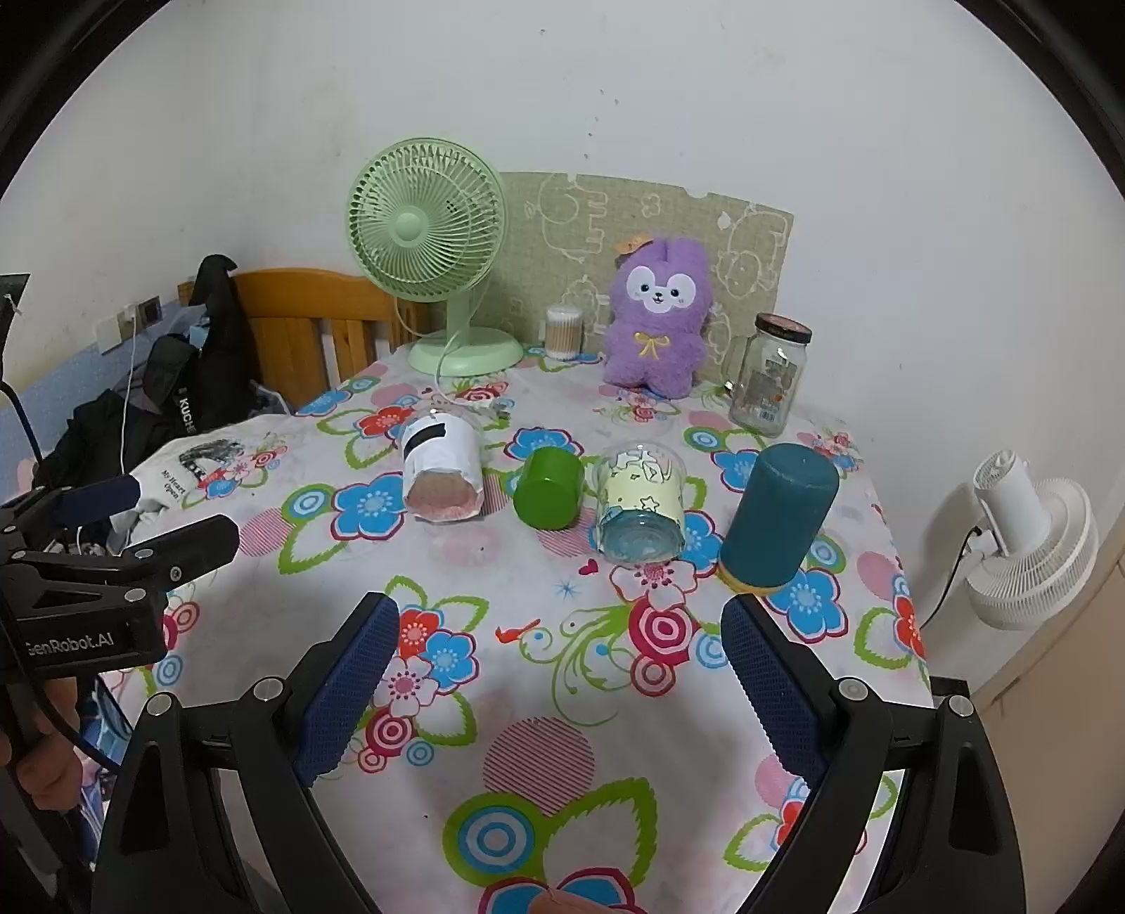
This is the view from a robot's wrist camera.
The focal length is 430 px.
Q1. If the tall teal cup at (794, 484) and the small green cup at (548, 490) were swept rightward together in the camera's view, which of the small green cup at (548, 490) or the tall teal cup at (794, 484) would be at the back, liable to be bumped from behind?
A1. the small green cup

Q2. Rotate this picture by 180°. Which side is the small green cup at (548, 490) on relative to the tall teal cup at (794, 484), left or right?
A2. right

